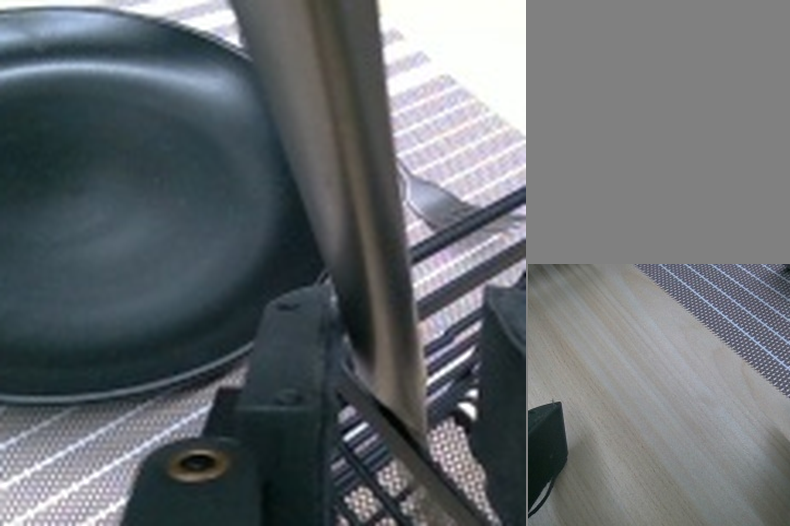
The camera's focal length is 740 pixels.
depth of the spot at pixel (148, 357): 25 cm
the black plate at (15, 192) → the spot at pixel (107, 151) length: 4 cm
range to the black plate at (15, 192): 31 cm
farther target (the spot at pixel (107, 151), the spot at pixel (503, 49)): The spot at pixel (503, 49)
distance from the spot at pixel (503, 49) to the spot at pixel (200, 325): 27 cm
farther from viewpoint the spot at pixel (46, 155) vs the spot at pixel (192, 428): The spot at pixel (46, 155)
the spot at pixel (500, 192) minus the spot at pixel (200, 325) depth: 8 cm
